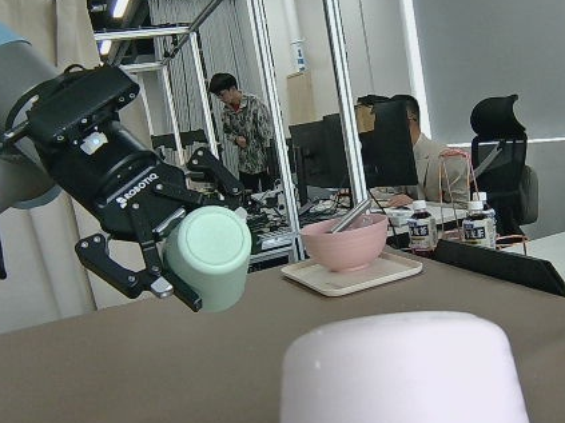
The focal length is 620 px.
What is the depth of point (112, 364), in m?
0.966
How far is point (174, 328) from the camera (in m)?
1.113
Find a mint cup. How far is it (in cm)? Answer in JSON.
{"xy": [207, 250], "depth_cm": 48.7}
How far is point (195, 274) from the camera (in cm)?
48.7
